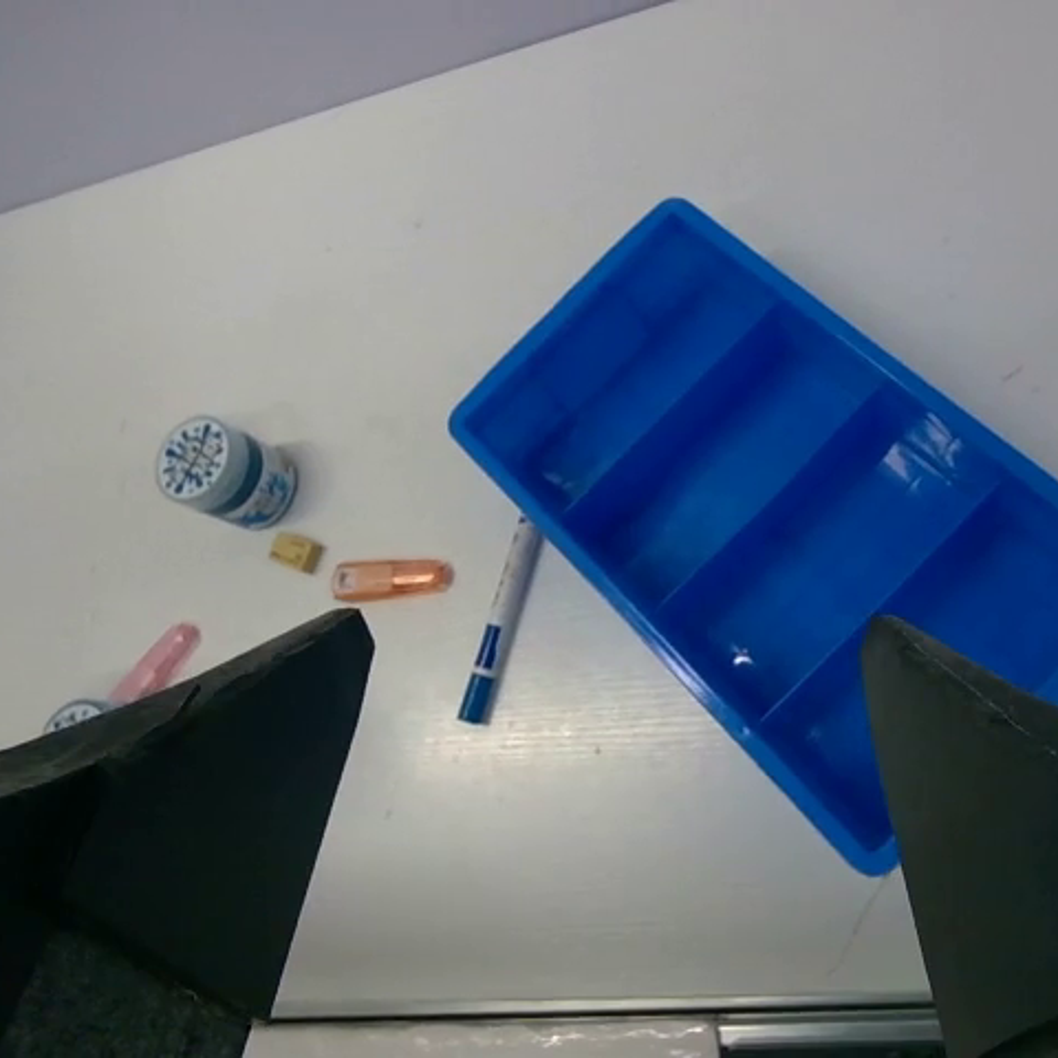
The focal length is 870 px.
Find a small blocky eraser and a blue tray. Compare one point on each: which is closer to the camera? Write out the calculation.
Small blocky eraser: pixel (298, 552), depth ≈ 61.0 cm
Blue tray: pixel (743, 472), depth ≈ 54.3 cm
Compare the depths: 54.3 < 61.0
Closer to the camera: blue tray
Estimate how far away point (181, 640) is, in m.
0.624
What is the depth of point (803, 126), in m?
0.604
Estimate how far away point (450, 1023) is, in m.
0.502
